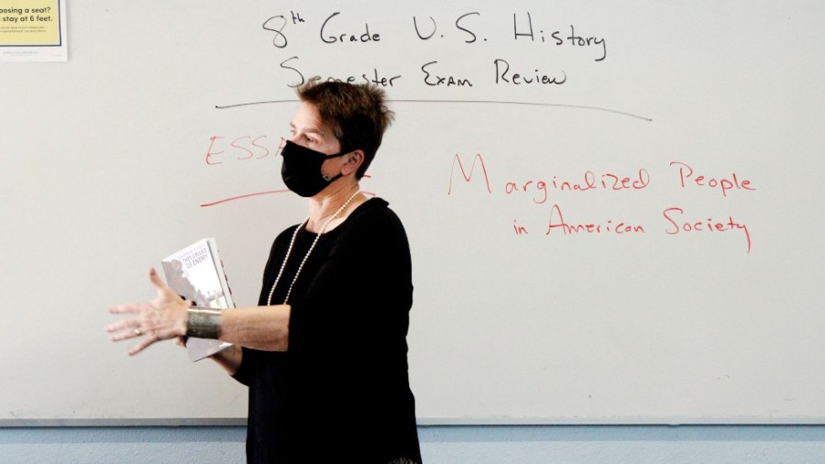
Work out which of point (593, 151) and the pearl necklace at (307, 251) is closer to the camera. pearl necklace at (307, 251)
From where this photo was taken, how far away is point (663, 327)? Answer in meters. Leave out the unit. 2.57
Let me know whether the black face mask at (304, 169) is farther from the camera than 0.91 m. Yes.
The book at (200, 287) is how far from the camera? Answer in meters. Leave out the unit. 2.07
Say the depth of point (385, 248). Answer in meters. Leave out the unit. 1.98
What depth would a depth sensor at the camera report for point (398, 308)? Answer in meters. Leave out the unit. 2.00
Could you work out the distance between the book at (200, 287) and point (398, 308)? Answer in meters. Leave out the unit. 0.37
